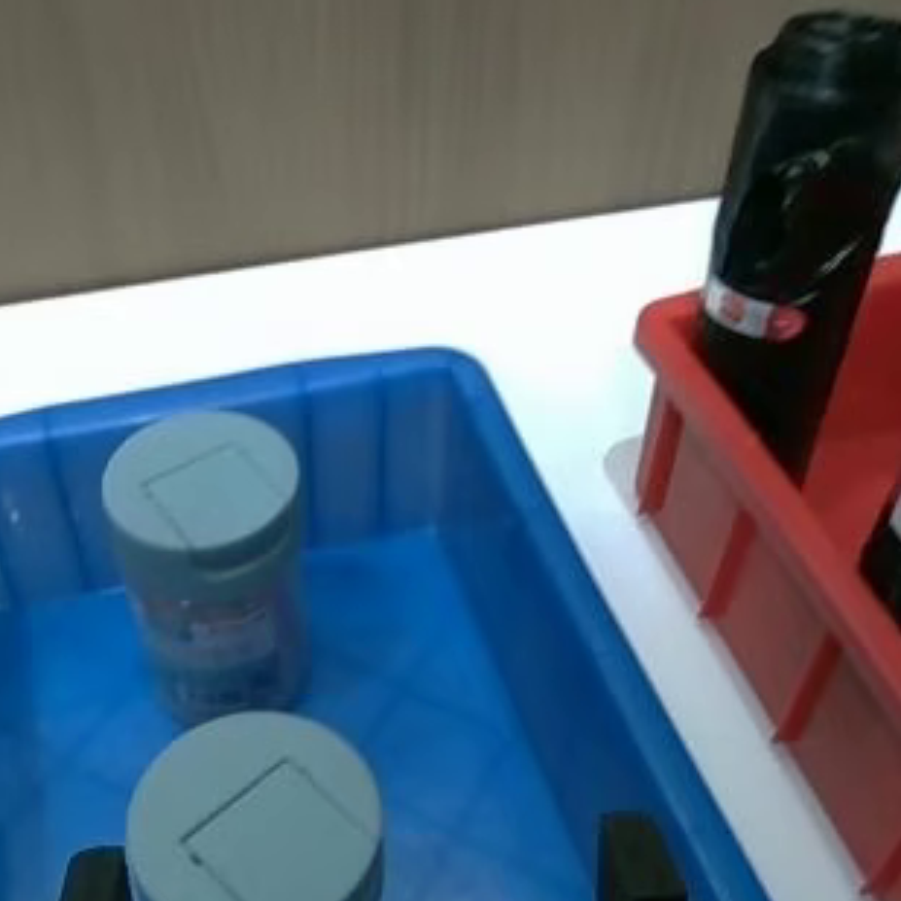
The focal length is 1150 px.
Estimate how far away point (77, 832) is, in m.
0.296
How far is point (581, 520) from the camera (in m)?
0.382
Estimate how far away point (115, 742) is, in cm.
31.4
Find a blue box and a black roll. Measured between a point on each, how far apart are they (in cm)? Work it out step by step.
Blue box: at (4, 724), depth ≈ 31.8 cm
Black roll: at (841, 83), depth ≈ 26.2 cm
Gap across the image ≈ 26.0 cm
Depth gap = 31.8 − 26.2 = 5.6 cm
Straight-line distance = √(gap across the image² + depth gap²) = √(26.0² + 5.6²) = 26.6 cm
